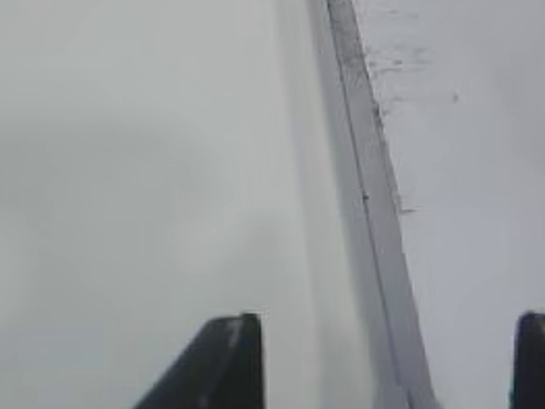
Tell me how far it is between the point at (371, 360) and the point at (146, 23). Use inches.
About 7.3in
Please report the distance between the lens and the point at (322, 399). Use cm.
About 33.6cm
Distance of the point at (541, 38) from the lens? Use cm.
About 40.9cm
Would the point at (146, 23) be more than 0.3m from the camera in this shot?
Yes
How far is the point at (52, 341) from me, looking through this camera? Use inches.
About 14.1in
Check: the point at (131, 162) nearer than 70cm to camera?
Yes
